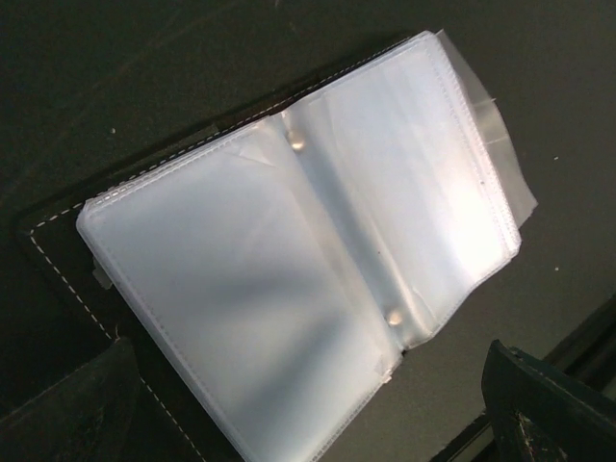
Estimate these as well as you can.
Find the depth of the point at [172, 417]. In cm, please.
Close to 10.4cm.

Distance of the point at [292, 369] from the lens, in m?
Somewhere near 0.113m.

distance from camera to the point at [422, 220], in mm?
I'd estimate 135mm.

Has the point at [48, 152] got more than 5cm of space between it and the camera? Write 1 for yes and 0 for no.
1

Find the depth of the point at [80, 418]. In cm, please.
Roughly 7.3cm from the viewpoint.

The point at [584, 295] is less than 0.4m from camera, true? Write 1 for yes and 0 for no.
1

